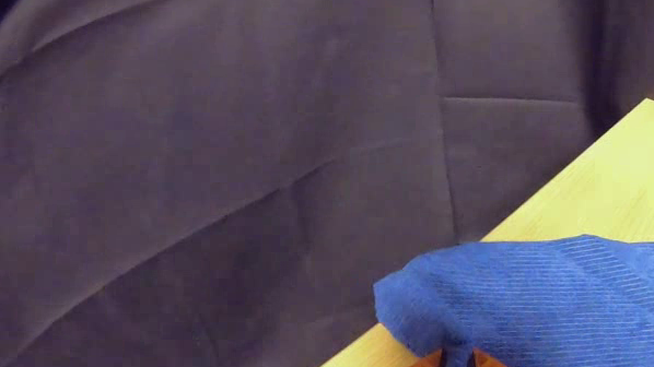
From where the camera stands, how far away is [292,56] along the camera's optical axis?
453mm

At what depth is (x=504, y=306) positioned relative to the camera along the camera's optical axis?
0.499ft

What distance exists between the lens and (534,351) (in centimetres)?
12.4

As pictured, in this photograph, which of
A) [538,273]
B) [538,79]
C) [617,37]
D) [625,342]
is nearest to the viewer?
[625,342]

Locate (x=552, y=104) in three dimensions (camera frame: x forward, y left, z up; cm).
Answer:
(49.0, -36.3, 16.9)

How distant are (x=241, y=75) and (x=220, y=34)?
0.238 feet

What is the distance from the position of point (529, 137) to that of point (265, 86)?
1.475 ft

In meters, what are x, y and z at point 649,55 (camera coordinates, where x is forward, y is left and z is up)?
(0.315, -0.424, 0.246)

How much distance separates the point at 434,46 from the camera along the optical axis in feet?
1.71

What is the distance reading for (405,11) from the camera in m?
0.48

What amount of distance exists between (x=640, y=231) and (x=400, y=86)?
1.432 ft

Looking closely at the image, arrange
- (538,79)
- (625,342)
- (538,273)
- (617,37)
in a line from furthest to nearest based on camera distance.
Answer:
(538,79), (617,37), (538,273), (625,342)

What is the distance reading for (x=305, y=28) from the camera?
0.44 meters

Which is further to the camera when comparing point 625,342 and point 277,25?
point 277,25

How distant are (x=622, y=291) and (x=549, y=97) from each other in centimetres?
47.3

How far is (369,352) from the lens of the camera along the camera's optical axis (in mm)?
164

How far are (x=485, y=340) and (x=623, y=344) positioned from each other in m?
0.07

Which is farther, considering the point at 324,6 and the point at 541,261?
the point at 324,6

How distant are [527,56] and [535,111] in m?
0.12

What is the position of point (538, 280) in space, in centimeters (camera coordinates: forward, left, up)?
(15.9, -11.4, -6.0)

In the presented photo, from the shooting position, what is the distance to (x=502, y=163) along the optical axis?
59.0 centimetres

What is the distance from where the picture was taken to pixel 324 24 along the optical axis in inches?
17.73
